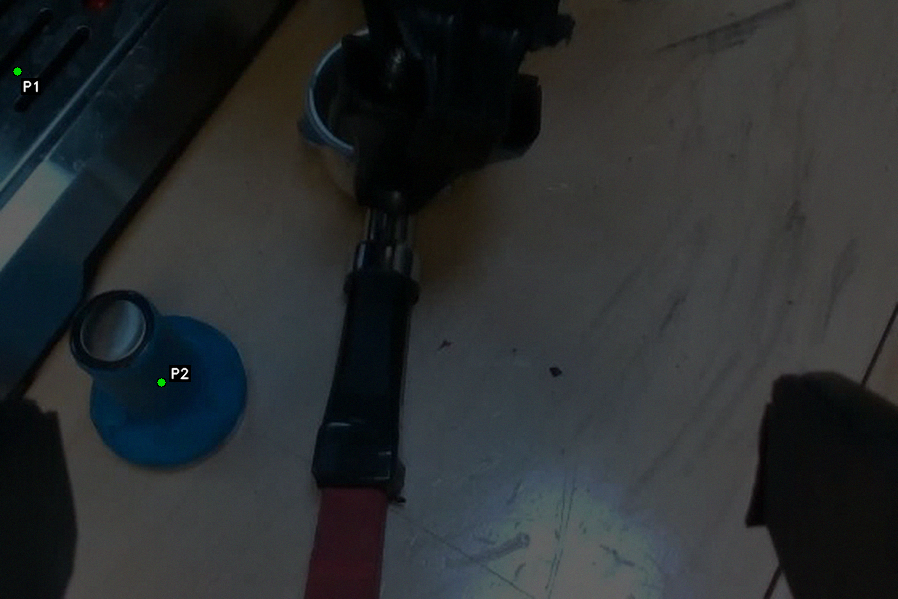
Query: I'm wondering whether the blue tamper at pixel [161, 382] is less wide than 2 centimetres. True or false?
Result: false
